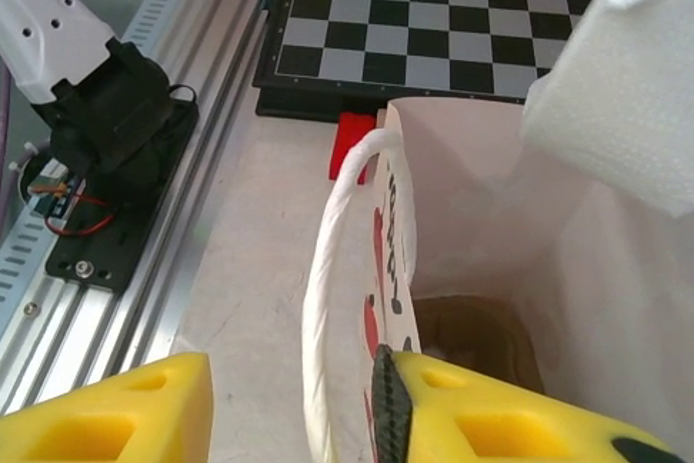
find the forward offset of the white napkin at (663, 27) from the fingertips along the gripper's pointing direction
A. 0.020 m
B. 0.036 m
B. 0.036 m
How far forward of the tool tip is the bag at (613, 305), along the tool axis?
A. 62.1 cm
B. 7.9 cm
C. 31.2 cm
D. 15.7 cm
D. 15.7 cm
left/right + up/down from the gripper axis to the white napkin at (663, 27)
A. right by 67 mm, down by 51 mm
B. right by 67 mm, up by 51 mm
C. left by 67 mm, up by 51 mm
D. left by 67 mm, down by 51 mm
B. right by 67 mm, up by 51 mm
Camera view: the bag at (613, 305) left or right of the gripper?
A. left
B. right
B. right
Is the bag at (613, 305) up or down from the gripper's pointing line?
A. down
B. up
A. down
